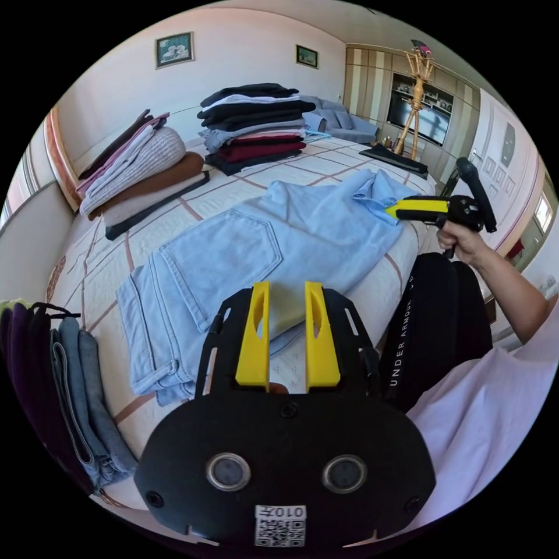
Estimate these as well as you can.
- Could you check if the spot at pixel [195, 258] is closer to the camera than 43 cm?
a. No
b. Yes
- b
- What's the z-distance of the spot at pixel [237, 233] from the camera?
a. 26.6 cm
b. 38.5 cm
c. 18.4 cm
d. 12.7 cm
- a
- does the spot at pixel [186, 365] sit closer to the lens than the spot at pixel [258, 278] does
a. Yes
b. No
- a
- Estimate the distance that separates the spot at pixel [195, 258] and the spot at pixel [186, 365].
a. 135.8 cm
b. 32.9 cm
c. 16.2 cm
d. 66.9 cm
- c
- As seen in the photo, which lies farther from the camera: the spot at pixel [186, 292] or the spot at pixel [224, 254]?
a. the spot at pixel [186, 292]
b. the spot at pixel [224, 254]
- b
